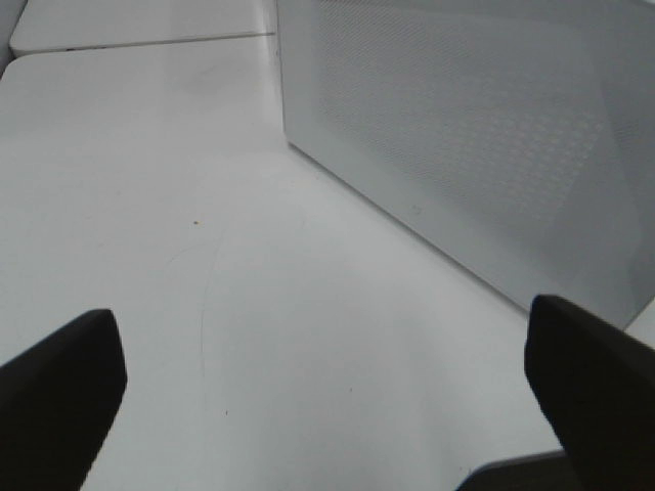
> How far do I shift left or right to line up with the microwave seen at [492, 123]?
10.8 centimeters to the right
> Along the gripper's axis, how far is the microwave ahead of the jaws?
21.5 centimeters
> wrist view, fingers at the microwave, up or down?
up
